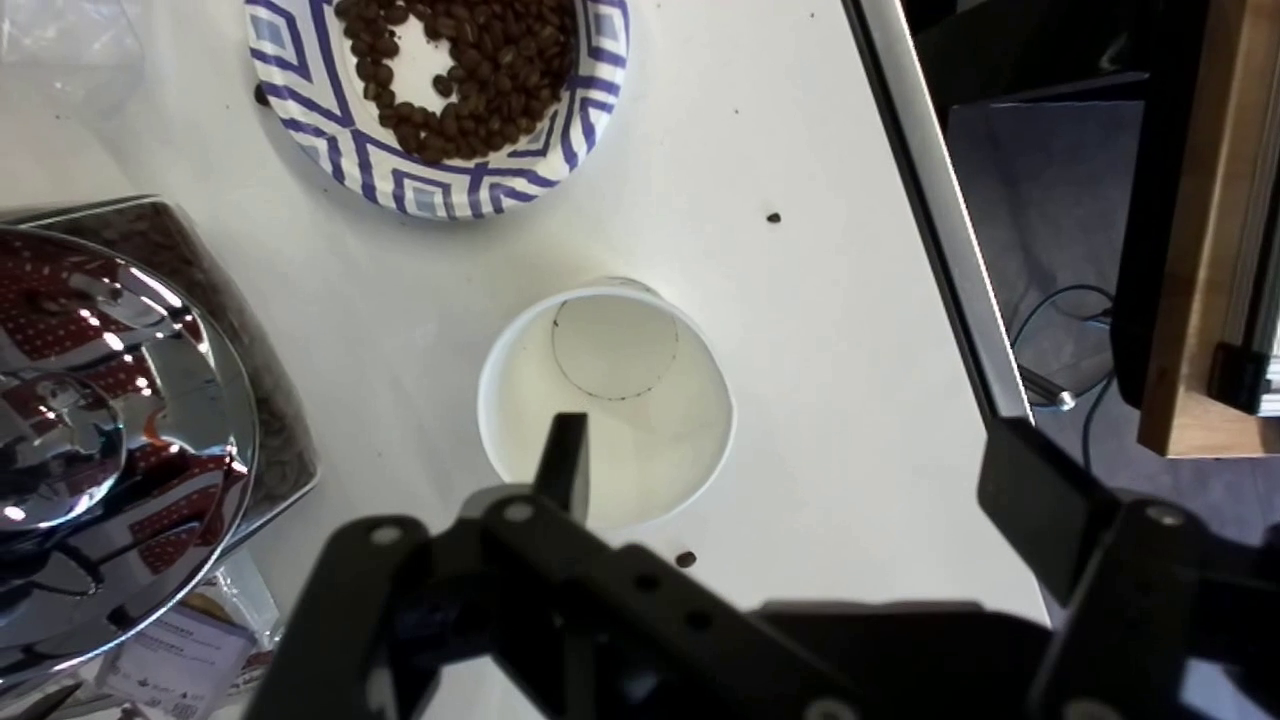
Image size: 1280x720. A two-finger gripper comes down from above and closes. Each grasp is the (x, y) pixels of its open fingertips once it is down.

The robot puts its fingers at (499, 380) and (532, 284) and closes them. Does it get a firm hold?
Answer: No

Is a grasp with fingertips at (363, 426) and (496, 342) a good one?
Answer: No

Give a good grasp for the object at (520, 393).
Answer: [[509, 284], [555, 330]]

